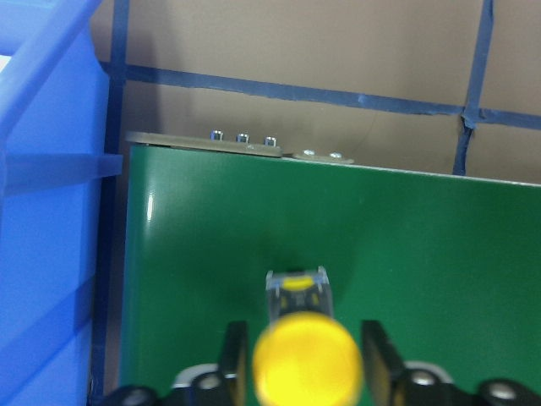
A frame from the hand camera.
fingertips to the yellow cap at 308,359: 1.3cm.
